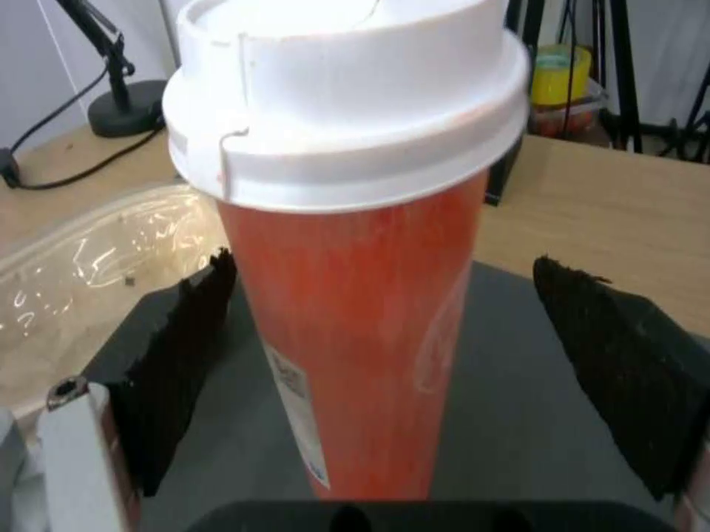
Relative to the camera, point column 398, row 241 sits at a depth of 0.079 m.
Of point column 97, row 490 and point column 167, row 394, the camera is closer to point column 97, row 490.
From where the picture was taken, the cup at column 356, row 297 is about 0.084 m away.
